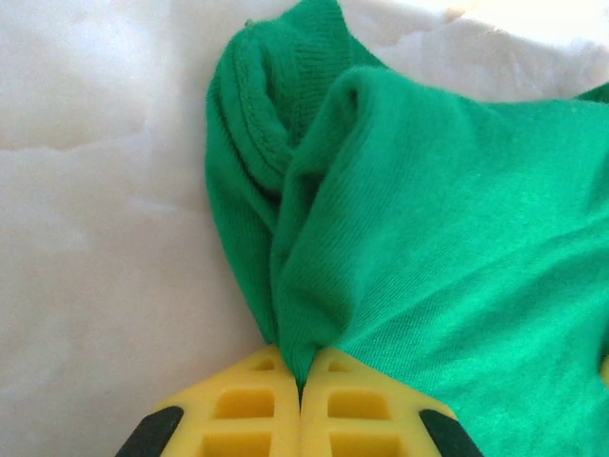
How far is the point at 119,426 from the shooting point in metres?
0.076

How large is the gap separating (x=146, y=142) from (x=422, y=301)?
8.4 centimetres

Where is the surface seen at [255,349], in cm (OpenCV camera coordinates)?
(-1.0, 2.9, 9.2)

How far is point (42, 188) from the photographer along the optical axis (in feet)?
0.208

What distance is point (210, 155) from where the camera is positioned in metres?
0.077

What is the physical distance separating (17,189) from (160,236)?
0.025 meters

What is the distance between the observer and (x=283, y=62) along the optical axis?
7.9 cm

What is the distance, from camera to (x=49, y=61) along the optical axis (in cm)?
6.1

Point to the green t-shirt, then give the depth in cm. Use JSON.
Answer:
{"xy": [446, 239], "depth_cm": 10.4}

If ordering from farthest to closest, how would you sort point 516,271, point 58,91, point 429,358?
1. point 516,271
2. point 429,358
3. point 58,91

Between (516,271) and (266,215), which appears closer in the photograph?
(266,215)

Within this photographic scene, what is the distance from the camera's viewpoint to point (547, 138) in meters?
0.115

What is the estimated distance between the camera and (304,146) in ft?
0.243

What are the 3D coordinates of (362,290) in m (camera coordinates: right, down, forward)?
(0.015, 0.014, 0.087)

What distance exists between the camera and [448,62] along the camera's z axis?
116mm

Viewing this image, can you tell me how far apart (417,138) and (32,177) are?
0.072 meters

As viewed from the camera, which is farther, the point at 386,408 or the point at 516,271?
the point at 516,271

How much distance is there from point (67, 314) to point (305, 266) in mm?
45
